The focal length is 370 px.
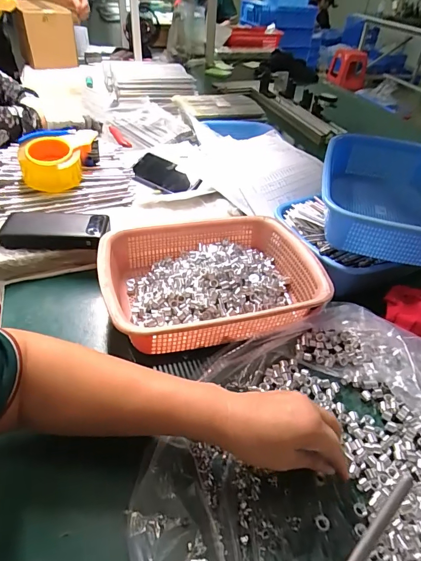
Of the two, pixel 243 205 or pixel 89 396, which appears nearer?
pixel 89 396

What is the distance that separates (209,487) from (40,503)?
15.5 cm

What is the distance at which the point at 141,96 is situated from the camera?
3.694 feet

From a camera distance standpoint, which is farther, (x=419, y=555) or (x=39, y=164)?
(x=39, y=164)

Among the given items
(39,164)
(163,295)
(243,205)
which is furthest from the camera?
(243,205)

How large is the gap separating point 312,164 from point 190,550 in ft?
2.292

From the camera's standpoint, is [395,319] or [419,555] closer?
[419,555]

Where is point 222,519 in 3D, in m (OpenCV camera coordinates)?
(0.011, 0.218, 0.340)

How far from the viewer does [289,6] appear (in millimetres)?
2135

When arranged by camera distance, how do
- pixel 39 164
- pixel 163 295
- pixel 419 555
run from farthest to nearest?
pixel 39 164 > pixel 163 295 > pixel 419 555

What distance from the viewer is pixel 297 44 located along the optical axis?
2.386 m

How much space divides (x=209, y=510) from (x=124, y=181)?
0.581m

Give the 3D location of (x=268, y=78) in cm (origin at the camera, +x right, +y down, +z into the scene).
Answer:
(20.9, -72.5, 134.7)

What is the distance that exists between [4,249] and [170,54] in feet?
4.685

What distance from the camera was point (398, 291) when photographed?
20.05 inches

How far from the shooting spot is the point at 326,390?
447 millimetres

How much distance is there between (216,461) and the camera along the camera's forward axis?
0.381 metres

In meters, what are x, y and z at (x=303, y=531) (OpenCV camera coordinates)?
(0.085, 0.230, 0.341)

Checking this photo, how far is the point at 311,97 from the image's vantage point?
1197 millimetres

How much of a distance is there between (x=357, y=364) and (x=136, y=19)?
1.573 meters

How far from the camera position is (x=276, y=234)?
60.4 cm

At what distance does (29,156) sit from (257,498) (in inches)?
24.34

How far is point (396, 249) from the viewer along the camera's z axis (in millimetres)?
507
